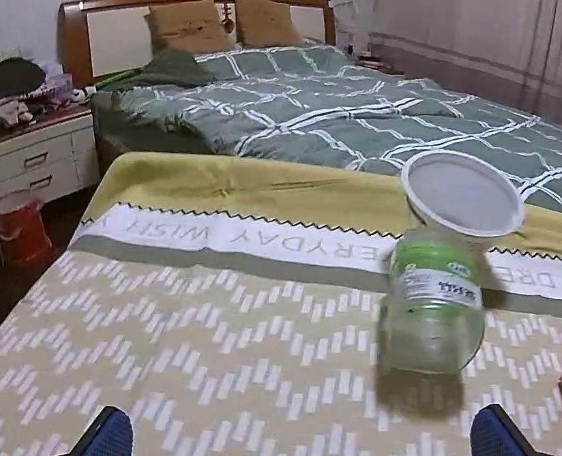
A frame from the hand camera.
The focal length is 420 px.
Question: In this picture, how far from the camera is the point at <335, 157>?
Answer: 0.954 m

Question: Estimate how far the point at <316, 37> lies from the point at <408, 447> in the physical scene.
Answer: 3.090 m

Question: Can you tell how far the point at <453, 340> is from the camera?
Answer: 0.172 m

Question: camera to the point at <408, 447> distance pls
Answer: 0.162 m

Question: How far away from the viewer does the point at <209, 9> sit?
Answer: 2.164 m

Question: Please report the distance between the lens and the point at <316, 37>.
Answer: 2.854 m

